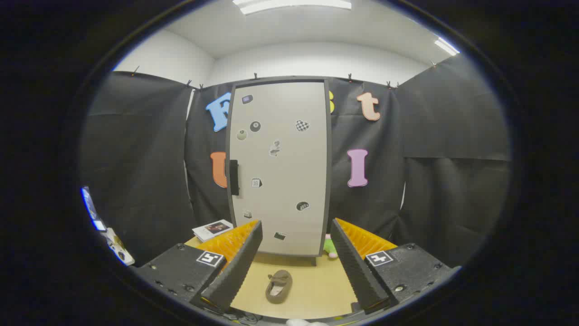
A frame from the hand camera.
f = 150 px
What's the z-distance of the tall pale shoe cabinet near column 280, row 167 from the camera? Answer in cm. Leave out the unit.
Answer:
46.8
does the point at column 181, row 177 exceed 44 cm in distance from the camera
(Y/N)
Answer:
Y
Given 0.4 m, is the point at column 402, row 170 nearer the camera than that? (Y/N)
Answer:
N
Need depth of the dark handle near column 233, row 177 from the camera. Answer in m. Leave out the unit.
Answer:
0.498
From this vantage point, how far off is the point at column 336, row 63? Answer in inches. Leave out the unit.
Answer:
38.0
